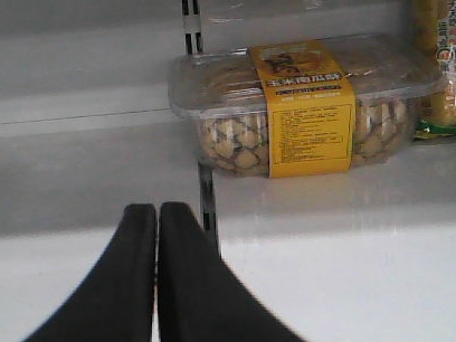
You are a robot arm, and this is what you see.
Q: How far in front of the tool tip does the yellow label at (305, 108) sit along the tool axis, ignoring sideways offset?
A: 34 centimetres
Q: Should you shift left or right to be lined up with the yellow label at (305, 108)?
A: right
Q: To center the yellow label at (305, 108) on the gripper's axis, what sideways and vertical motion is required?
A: 13 centimetres right, 10 centimetres down
